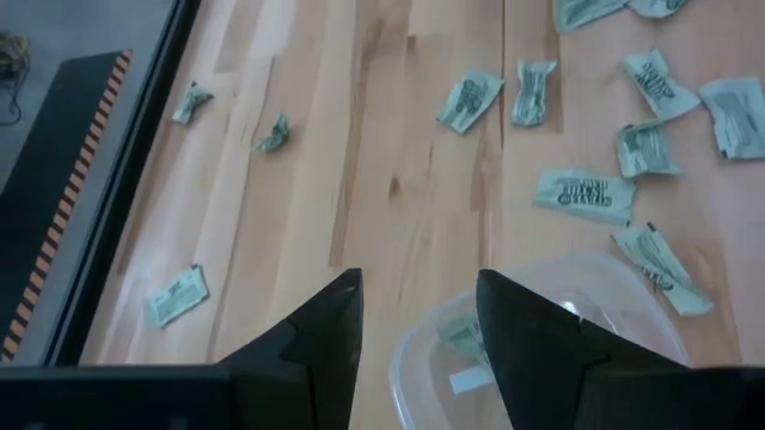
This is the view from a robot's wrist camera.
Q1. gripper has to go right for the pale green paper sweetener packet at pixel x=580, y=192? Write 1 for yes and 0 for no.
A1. 1

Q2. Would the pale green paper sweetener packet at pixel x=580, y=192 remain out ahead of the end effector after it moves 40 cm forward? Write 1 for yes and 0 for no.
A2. 0

